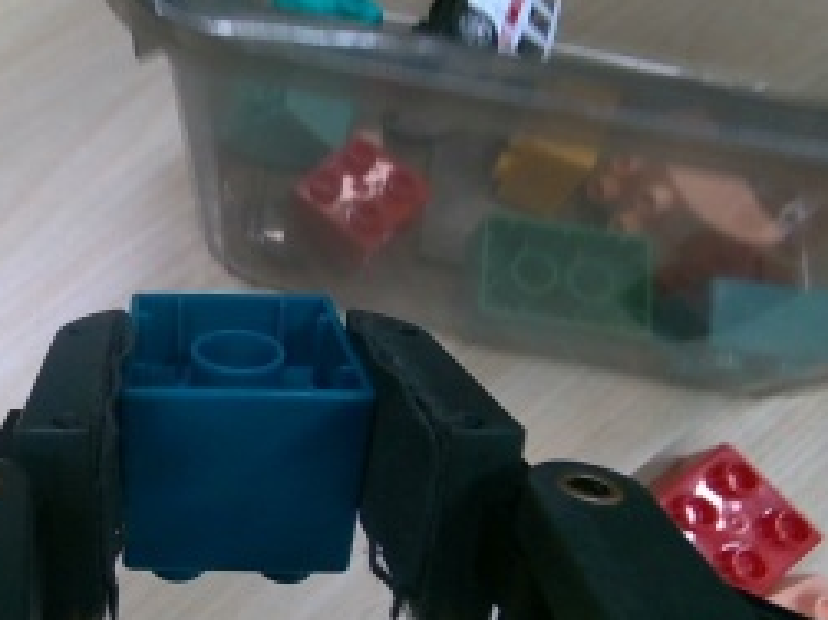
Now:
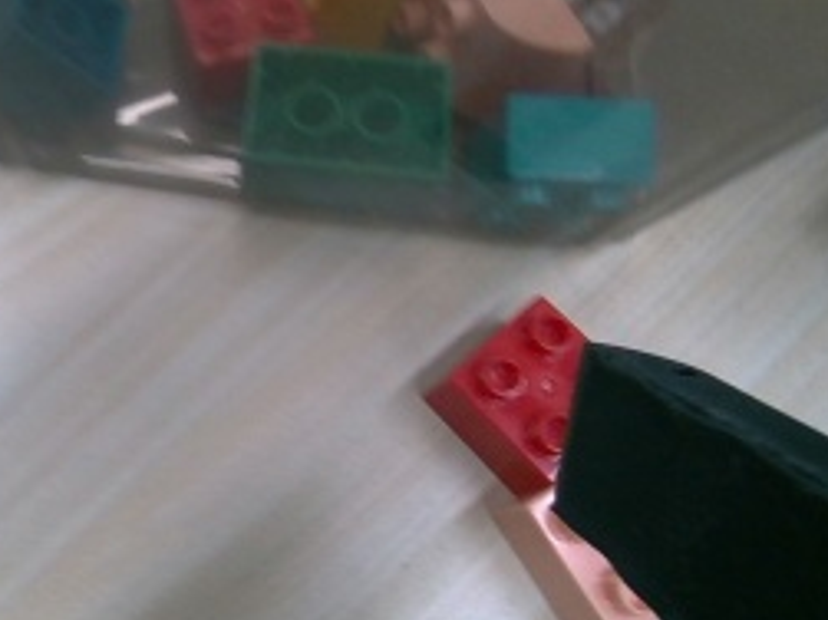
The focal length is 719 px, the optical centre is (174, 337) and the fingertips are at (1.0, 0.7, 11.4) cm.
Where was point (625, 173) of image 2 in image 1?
[811, 354]
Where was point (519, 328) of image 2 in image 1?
[711, 469]
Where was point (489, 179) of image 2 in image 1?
[675, 339]
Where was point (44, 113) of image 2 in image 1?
[291, 249]
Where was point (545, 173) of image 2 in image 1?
[740, 344]
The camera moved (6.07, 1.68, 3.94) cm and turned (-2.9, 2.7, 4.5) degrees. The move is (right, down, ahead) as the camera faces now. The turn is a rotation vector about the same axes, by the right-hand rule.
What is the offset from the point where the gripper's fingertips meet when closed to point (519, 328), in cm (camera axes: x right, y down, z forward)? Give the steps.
Same point in image 1: (711, 469)
Lens distortion: small
With the camera's turn undone = (711, 469) rotated by (2.9, -2.7, -4.5) degrees = (664, 389)
Disparity in x = 664 - 519 = 145 px
Pixels from centre = 664 - 174 = 490 px
Depth = (focal length × move right - pixels from centre × move ahead) / disparity = (719 × 6.07 - 490 × 3.94) / 145 = (4364.33 - 1930.6) / 145 = 2433.73 / 145 = 16.8 cm
Right of the camera = (x - centre x) × depth / focal length = (519 - 174) × 16.8 / 719 = 8.1 cm
Down from the camera = (y - centre y) × depth / focal length = (328 - 337) × 16.8 / 719 = -0.2 cm
Offset = (right, down, depth) - fingertips = (8.1, -0.2, 16.8) - (1.0, 0.7, 11.4) = (7.1, -0.9, 5.4) cm
If I closed now, would that point be between the fingertips? no
